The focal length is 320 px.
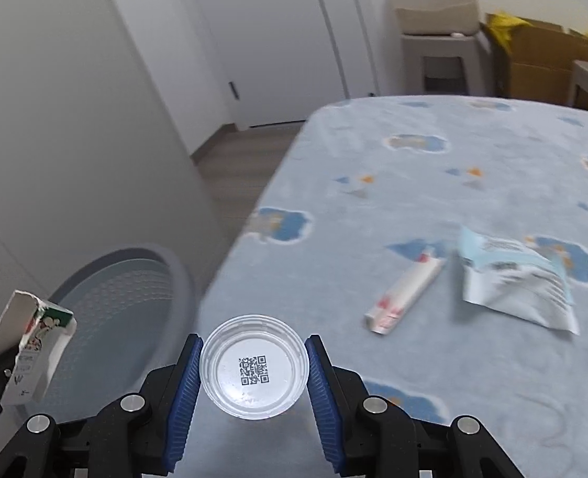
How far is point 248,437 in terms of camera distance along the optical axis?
179 mm

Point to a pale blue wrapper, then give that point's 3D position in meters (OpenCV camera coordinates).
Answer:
(516, 281), at (0.152, 0.025, 0.179)

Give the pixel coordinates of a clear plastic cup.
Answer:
(254, 365)

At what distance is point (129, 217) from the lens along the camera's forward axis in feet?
2.199

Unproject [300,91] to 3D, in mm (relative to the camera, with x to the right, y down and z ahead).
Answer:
(52, -758, 1544)

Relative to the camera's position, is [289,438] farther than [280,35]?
No

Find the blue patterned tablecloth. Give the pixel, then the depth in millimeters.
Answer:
(437, 174), 337 millimeters

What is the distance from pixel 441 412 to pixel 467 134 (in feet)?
1.211

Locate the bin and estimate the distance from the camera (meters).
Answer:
[128, 289], 0.390 meters

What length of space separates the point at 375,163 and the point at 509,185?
16.5 cm

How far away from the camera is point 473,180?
1.034 ft

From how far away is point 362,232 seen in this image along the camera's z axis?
0.976 ft

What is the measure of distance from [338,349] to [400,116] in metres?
0.398

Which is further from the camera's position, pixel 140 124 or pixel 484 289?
pixel 140 124

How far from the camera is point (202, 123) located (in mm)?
1638

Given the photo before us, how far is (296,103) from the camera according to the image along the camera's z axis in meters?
1.604

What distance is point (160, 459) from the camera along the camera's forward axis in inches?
2.20

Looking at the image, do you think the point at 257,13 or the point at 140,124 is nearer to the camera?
the point at 140,124

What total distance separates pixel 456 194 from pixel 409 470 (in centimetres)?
30.7

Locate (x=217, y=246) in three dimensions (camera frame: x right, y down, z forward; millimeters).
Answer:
(-240, 23, 987)

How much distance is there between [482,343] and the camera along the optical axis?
7.43 inches
